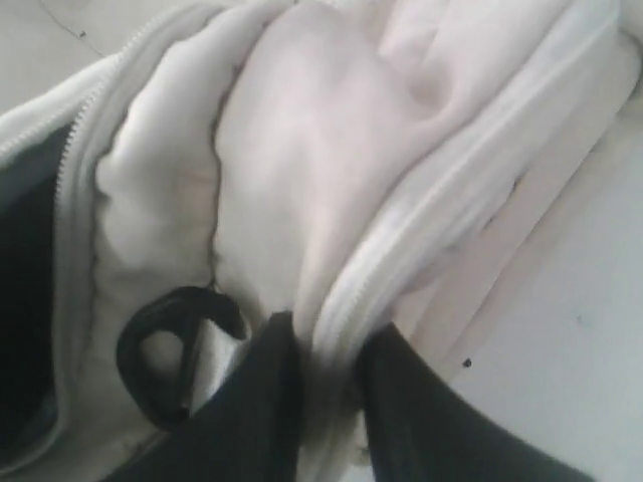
- sensor-to-surface at (220, 394) distance: 83 millimeters.
- the surface at (292, 411) camera range: 99 millimeters.
- the surface at (364, 340) z-depth: 101 millimeters.
- depth of the surface at (252, 452): 66 millimeters.
- measured depth of the surface at (465, 442): 66 millimeters.
- the surface at (413, 442) observed depth: 67 millimeters.
